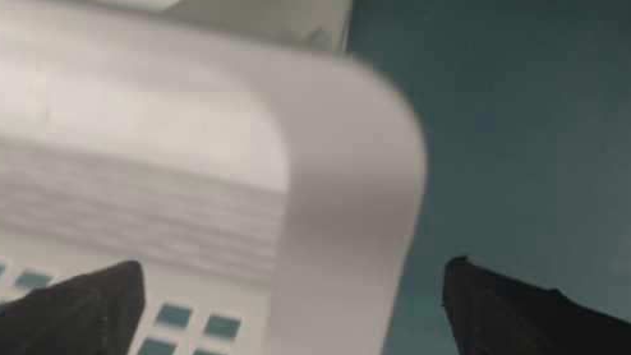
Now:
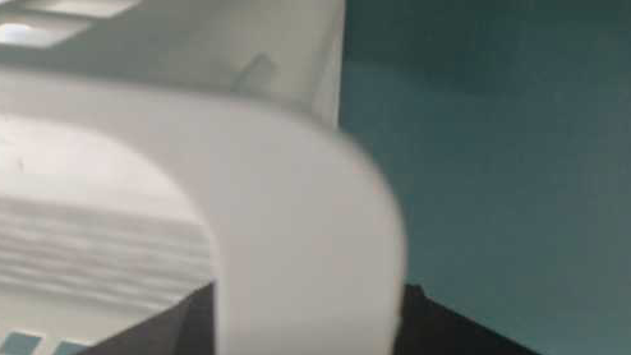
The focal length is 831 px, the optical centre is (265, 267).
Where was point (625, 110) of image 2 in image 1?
[586, 92]
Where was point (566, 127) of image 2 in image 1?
[535, 104]
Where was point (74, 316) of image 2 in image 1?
[85, 256]
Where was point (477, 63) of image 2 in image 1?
[462, 43]
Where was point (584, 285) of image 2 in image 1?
[543, 245]
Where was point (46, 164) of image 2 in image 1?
[70, 115]
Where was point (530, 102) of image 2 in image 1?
[506, 81]
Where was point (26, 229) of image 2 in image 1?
[45, 174]
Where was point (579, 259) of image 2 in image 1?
[540, 222]
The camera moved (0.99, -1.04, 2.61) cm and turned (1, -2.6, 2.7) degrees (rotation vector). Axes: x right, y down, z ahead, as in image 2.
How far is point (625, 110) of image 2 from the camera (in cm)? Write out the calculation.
Same point in image 1: (586, 92)
Lens distortion: small
Corrected for the turn = (586, 92) rotated by (-1, 2.6, -2.7) degrees = (620, 88)
Parallax in y = 88 - 110 = -22 px
Pixels from centre = 88 - 267 = -179 px
Depth = (focal length * move down - pixels from centre * move ahead) / parallax = (831 * (-1.04) - (-179) * 2.61) / (-22) = (-864.24 - (-467.19)) / (-22) = -397.05 / (-22) = 18.0 cm
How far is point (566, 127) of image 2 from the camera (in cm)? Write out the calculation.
Same point in image 1: (535, 104)
Lens distortion: small
Corrected for the turn = (535, 104) rotated by (-1, 2.6, -2.7) degrees = (569, 103)
Parallax in y = 103 - 127 = -24 px
Pixels from centre = 103 - 267 = -164 px
Depth = (focal length * move down - pixels from centre * move ahead) / parallax = (831 * (-1.04) - (-164) * 2.61) / (-24) = (-864.24 - (-428.04)) / (-24) = -436.2 / (-24) = 18.2 cm
